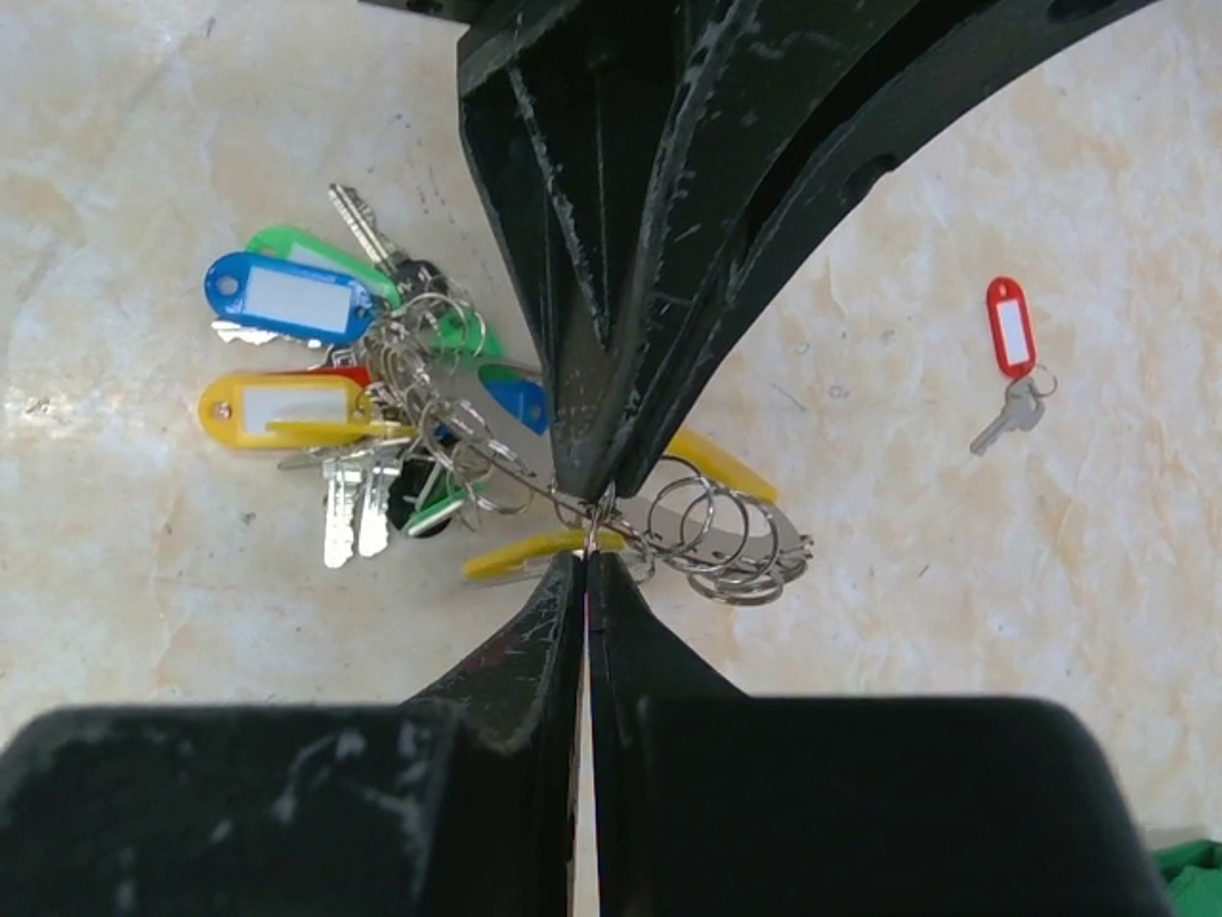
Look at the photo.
the yellow tag at (243, 405) tip-to-tip length = 1.9 inches.
width of the yellow tag at (243, 405) = 0.9 inches.
the blue tag at (256, 291) span across = 0.9 inches.
